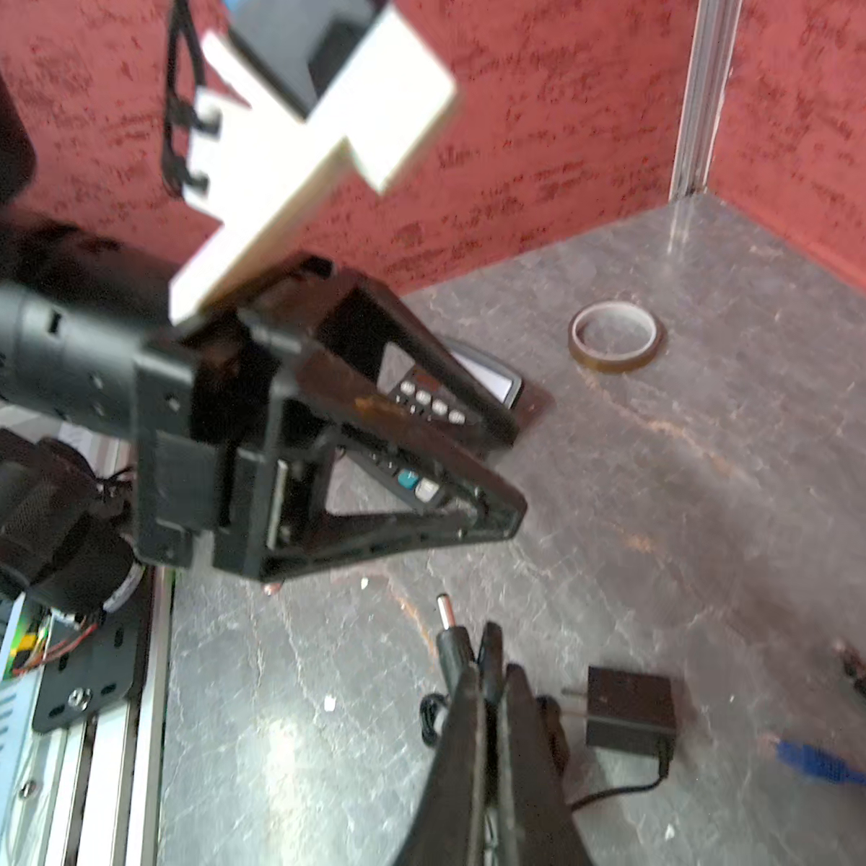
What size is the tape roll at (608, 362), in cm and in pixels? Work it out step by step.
Actual size ≈ 9.2 cm
Edges: (569, 337), (662, 337)
Size in the image = 662 − 569 = 93 px
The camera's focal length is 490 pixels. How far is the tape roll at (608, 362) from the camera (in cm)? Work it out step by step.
Depth = focal length × actual size ÷ size in the image = 490 × 9.2 ÷ 93 = 48.5 cm
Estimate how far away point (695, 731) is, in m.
0.295
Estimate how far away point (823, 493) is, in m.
0.378
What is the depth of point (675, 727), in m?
0.275
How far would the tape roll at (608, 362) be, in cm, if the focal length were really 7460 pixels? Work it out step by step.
Depth = focal length × actual size ÷ size in the image = 7460 × 9.2 ÷ 93 = 738.0 cm
